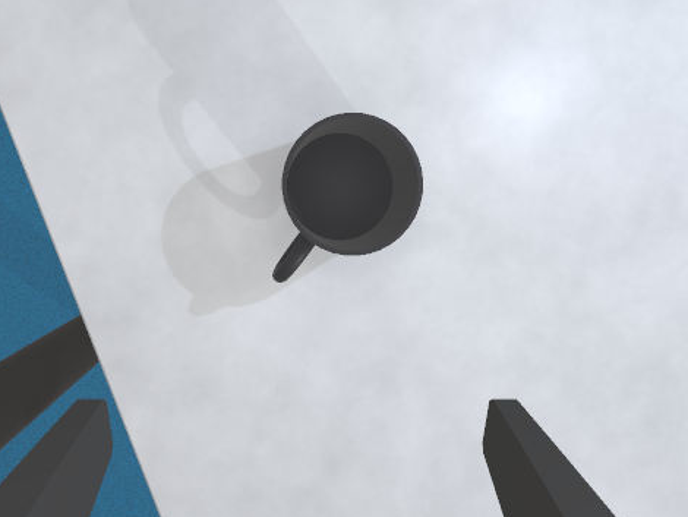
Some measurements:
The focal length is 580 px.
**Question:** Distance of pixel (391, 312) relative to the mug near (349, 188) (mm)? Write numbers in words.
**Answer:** one hundred two millimetres

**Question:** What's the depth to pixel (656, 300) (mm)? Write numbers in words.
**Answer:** four hundred seventy-three millimetres

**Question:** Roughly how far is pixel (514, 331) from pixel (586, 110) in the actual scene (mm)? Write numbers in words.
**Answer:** one hundred eighty-one millimetres

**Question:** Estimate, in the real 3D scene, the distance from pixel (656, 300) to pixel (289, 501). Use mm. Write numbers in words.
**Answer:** three hundred thirty-six millimetres

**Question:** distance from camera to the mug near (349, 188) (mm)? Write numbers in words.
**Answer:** four hundred thirty-four millimetres

